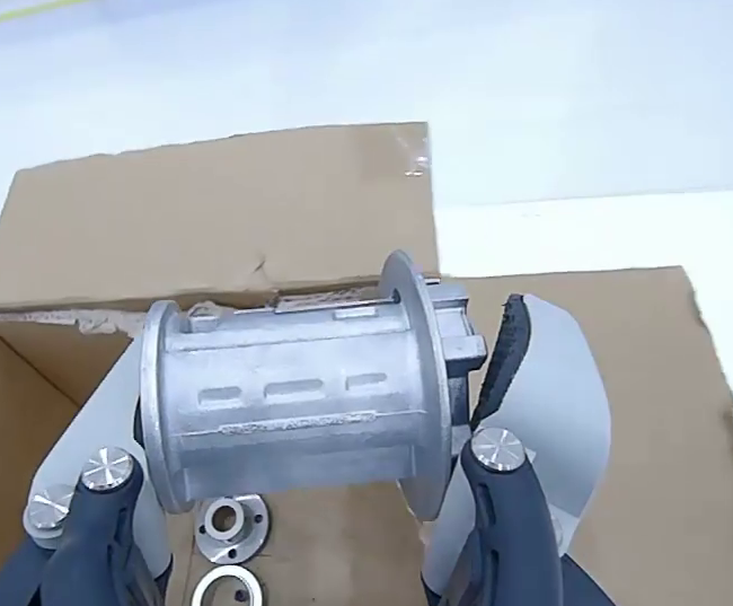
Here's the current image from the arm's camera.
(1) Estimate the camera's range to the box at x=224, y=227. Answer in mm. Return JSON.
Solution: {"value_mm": 341}
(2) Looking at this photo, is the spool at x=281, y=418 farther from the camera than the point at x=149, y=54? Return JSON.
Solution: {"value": false}
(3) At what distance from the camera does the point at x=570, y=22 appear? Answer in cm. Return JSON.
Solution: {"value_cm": 190.0}
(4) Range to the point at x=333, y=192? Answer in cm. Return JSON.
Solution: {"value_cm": 34.4}
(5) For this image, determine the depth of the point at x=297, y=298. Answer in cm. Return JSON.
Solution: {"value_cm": 31.3}
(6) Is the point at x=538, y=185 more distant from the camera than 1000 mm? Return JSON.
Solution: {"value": true}
